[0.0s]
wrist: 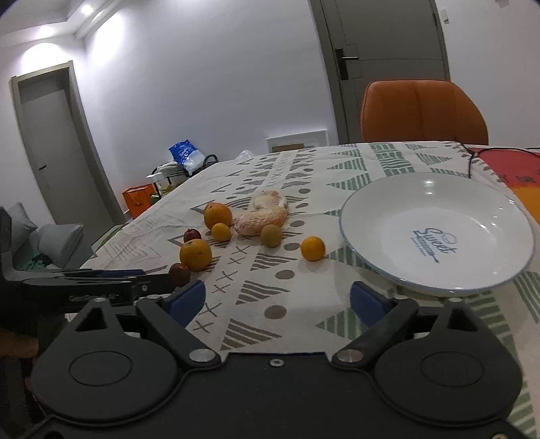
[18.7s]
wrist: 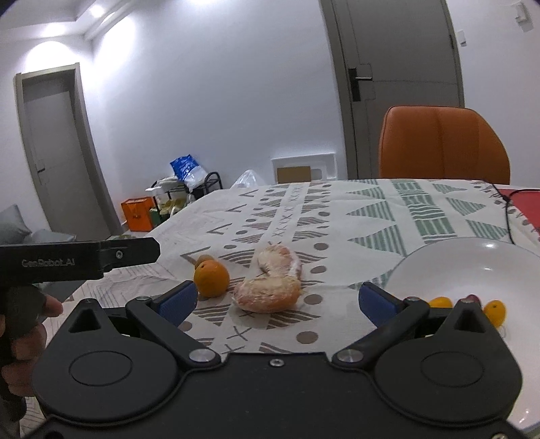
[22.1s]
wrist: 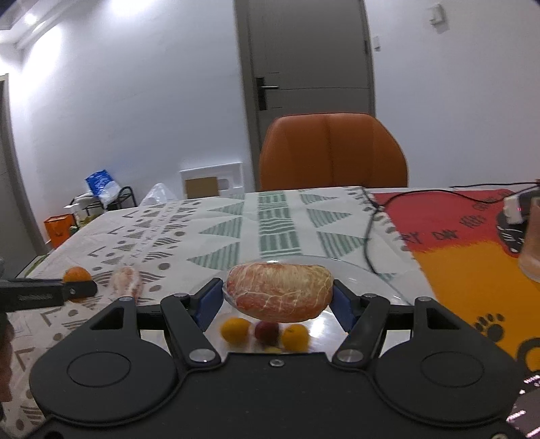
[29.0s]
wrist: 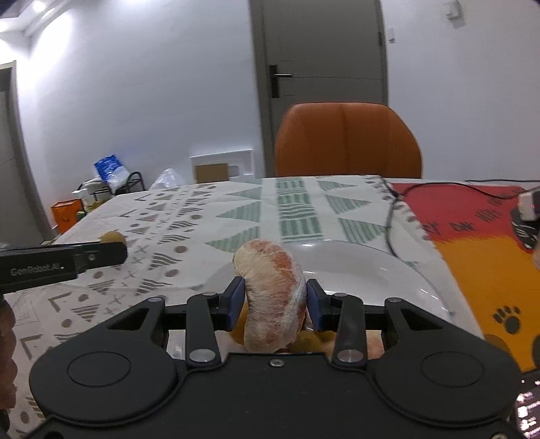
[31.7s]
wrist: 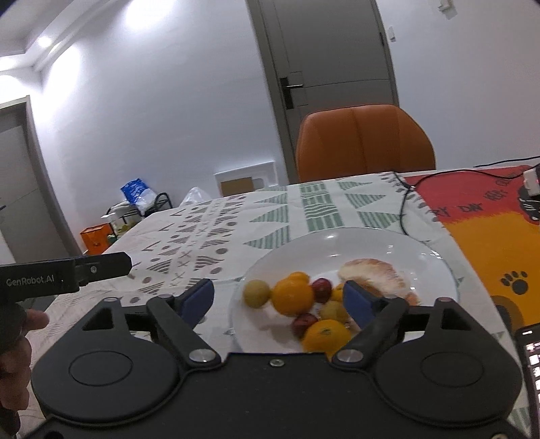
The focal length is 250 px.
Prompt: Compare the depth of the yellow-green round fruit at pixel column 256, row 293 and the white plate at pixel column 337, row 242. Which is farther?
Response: the white plate

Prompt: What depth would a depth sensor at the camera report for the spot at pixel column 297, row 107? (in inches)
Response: 61.9 inches

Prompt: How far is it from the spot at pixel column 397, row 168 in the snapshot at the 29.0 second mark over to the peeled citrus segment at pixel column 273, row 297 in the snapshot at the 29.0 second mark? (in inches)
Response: 28.8 inches

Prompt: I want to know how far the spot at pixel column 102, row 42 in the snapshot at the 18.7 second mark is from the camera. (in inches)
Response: 63.6 inches

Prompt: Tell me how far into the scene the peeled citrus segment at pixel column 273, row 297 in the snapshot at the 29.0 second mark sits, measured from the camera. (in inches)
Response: 4.9 inches

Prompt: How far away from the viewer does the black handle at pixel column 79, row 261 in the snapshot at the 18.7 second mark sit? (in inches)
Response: 3.8 inches

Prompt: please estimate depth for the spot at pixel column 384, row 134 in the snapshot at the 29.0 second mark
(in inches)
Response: 28.3 inches

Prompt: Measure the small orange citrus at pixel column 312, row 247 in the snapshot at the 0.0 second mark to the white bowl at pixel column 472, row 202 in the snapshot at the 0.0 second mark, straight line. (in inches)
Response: 7.9 inches

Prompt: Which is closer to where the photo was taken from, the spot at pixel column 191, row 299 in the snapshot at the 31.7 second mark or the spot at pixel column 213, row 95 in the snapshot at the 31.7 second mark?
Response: the spot at pixel column 191, row 299 in the snapshot at the 31.7 second mark

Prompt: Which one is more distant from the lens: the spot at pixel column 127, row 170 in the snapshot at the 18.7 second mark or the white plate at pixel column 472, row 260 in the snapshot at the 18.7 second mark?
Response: the spot at pixel column 127, row 170 in the snapshot at the 18.7 second mark

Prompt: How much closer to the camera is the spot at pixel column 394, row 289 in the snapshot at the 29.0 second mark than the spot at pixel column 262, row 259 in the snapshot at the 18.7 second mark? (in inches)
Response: 4.1 inches

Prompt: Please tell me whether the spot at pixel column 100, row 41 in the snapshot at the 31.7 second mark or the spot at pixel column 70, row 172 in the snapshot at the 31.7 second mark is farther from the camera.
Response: the spot at pixel column 70, row 172 in the snapshot at the 31.7 second mark

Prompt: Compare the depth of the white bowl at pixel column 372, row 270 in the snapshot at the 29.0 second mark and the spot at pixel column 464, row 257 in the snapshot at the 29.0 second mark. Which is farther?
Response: the spot at pixel column 464, row 257 in the snapshot at the 29.0 second mark

